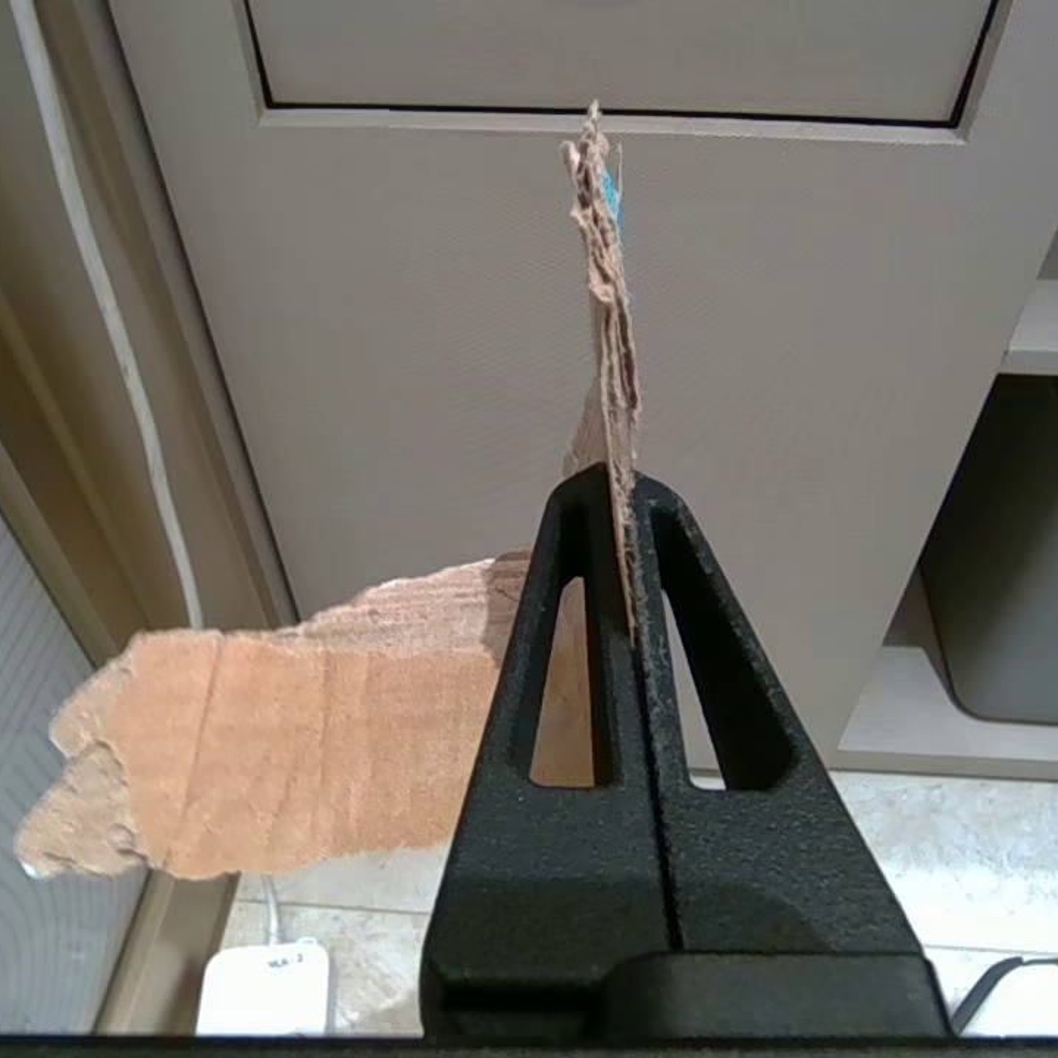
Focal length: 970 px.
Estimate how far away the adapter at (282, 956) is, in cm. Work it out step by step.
True size ~ 8.1 cm
Edges: (213, 956), (329, 956)
Size in pixels = 329 - 213 = 116 px
Distance = focal length * true size / size in pixels = 970 * 8.1 / 116 = 67.7 cm
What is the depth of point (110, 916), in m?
0.628
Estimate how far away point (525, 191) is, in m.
0.430
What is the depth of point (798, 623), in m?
0.653
